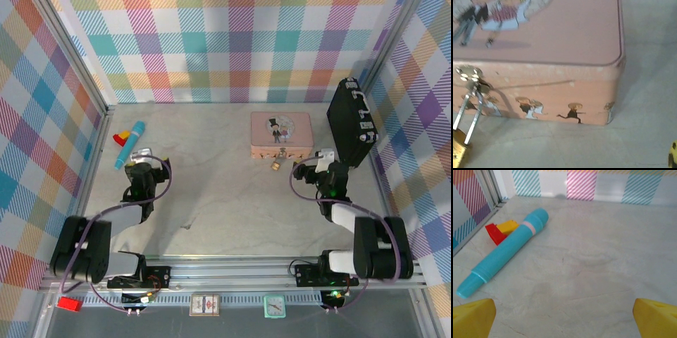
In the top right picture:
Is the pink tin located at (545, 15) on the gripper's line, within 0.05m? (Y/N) Y.
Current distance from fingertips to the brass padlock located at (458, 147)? About 13.8cm.
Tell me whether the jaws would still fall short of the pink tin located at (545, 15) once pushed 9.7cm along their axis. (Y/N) Y.
